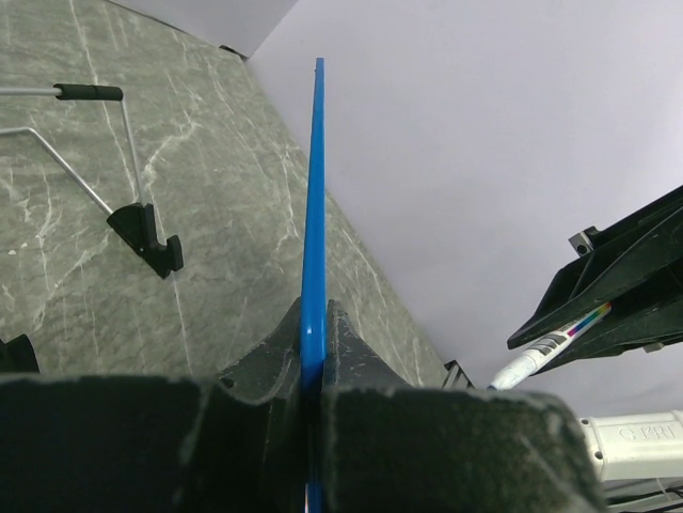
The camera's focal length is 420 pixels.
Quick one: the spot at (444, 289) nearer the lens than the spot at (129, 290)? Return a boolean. false
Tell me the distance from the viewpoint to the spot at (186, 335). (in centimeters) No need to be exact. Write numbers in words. thirty-seven centimetres
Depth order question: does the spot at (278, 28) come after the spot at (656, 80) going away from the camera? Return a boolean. true
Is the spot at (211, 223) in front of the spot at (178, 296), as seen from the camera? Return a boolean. false
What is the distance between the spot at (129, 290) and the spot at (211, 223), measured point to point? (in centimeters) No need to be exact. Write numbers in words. fourteen centimetres
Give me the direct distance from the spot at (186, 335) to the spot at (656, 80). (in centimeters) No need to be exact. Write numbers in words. sixty-eight centimetres
